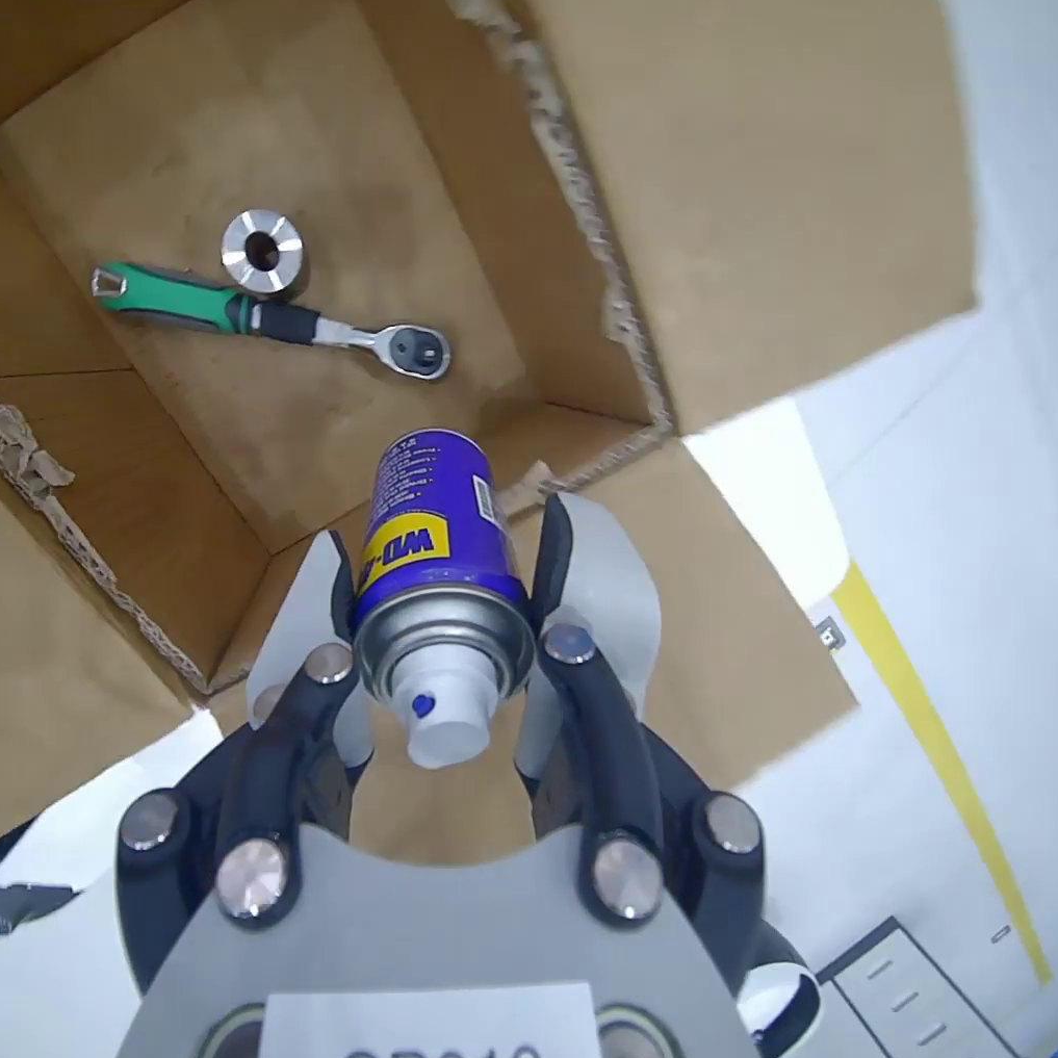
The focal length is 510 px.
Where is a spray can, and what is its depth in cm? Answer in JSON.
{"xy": [443, 637], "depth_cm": 9.7}
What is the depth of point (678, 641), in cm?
18.6
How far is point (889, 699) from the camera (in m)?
1.444
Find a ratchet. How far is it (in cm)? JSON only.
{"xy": [175, 297], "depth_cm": 27.8}
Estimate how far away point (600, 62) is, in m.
0.156
